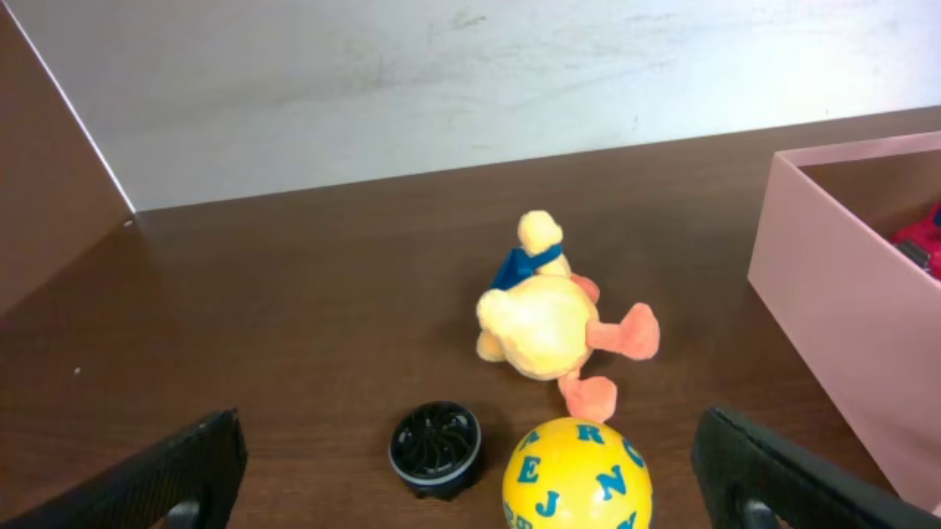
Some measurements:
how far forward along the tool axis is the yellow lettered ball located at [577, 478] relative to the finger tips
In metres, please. ~0.07 metres.
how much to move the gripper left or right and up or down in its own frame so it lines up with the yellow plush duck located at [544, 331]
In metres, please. Right: 0.04 metres, down: 0.09 metres.
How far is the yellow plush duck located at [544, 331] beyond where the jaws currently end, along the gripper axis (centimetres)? ~17 centimetres.
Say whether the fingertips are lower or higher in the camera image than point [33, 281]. Lower.
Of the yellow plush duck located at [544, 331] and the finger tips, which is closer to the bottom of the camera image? The finger tips.
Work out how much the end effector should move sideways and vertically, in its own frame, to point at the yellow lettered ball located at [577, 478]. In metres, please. Right: 0.05 metres, down: 0.10 metres.
